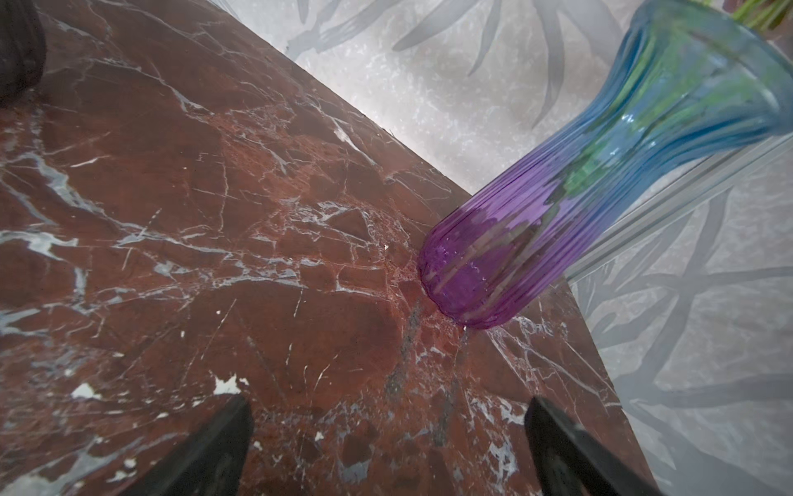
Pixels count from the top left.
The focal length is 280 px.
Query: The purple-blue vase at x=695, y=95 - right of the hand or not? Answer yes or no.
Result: yes
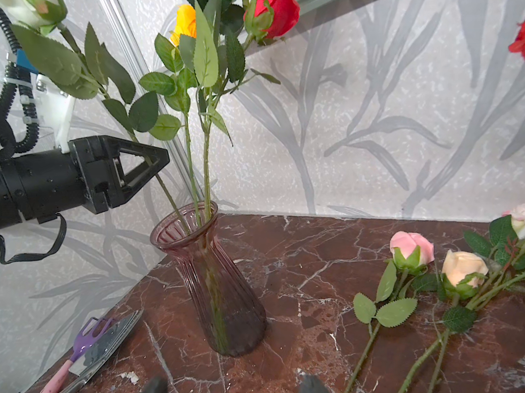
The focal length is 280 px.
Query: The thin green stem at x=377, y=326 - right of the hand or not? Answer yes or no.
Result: yes
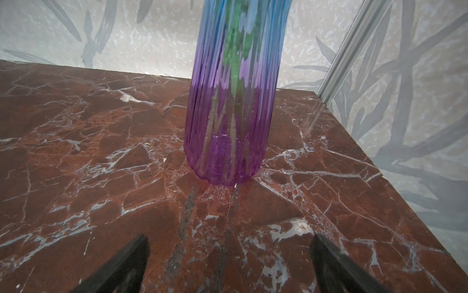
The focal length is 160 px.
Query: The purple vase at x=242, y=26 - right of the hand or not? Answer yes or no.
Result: yes
